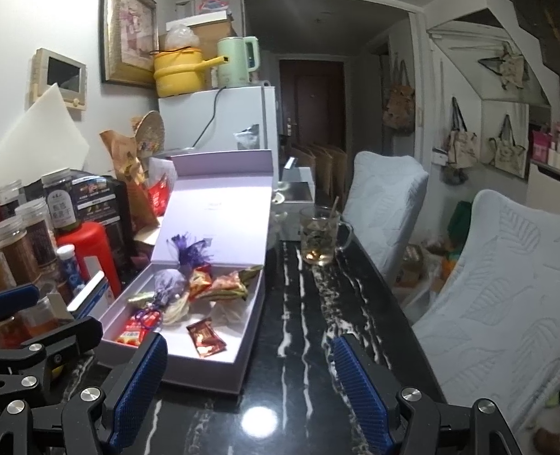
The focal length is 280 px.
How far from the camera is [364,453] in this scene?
0.217 metres

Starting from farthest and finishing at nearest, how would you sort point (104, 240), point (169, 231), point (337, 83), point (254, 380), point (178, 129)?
point (337, 83)
point (178, 129)
point (169, 231)
point (104, 240)
point (254, 380)

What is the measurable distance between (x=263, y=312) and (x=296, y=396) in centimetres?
17.9

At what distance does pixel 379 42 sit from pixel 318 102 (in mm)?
1444

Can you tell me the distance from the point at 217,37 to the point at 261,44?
2.359m

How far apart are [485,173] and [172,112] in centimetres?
230.4

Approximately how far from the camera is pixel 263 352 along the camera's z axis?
36.9cm

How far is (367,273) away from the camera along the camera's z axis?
22.55 inches

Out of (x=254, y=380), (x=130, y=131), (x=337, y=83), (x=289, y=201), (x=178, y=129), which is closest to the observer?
(x=254, y=380)

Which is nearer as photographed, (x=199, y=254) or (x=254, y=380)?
(x=254, y=380)

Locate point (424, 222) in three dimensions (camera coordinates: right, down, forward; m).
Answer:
(1.135, -0.064, 2.024)

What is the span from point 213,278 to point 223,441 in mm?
299

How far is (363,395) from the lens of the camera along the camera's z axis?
0.079 metres

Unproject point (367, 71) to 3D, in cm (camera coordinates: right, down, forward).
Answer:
(112.3, -196.7, 305.2)

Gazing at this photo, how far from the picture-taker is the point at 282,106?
3.727 metres

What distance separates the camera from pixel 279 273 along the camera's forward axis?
573 millimetres

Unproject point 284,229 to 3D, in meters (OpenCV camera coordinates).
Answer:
(0.010, 0.004, 0.715)

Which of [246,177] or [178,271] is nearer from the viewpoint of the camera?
[178,271]

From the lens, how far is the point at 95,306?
1.195 feet

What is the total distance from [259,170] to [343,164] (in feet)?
2.744

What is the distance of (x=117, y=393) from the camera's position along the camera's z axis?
0.216 ft

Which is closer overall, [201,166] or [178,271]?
[178,271]

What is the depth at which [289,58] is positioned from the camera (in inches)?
136.33
